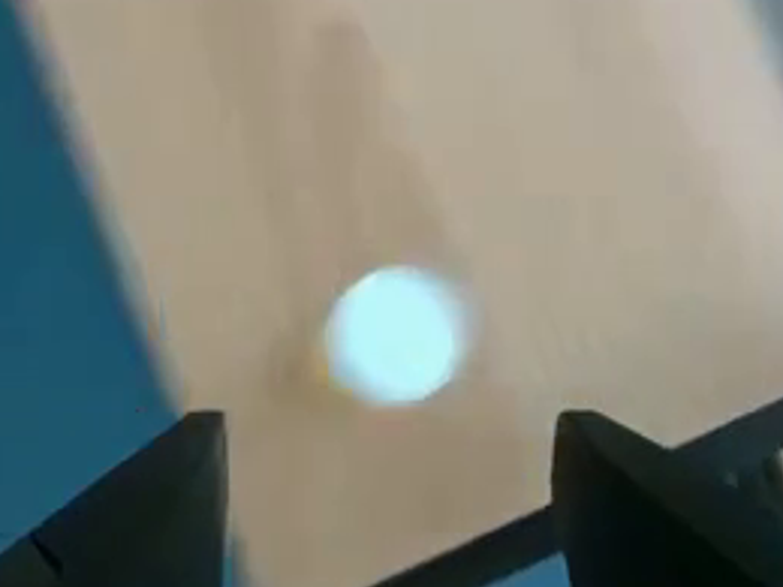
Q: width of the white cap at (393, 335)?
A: Maybe 2.8 cm.
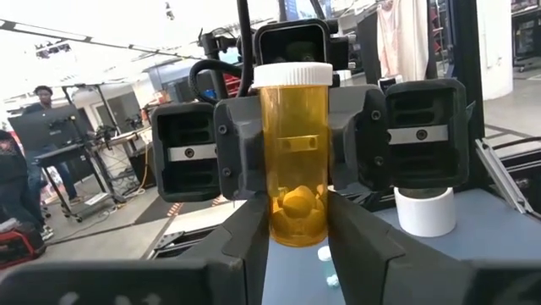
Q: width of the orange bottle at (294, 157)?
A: Maybe 2.3 cm.
